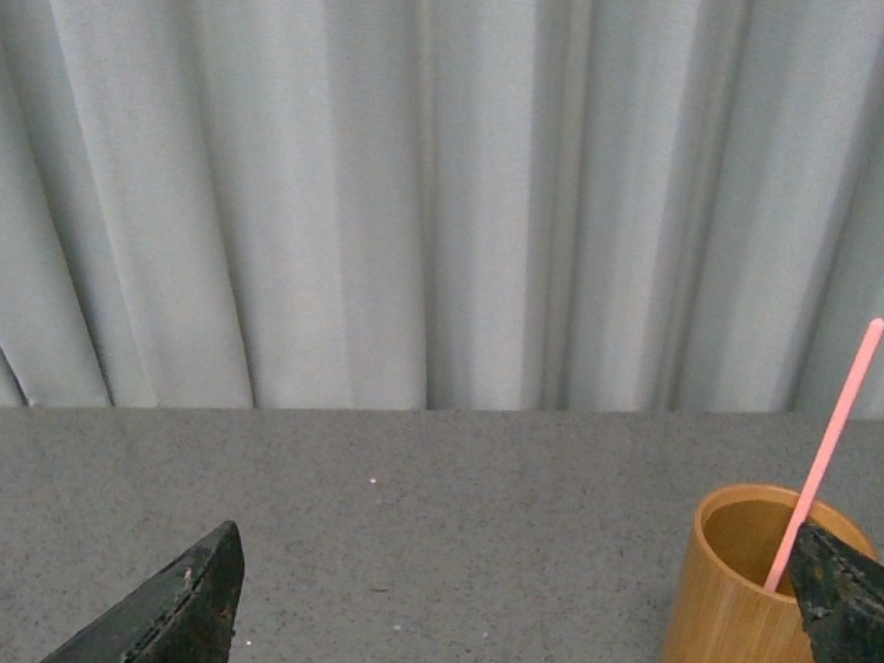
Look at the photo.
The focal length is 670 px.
Which gripper side, left or right, should face away from the pink chopstick at column 874, row 332 for a sideways push, as the camera sees it?
left
Measured horizontally, which side edge of the photo is a shorter distance from the pink chopstick at column 874, row 332: right or left?
right
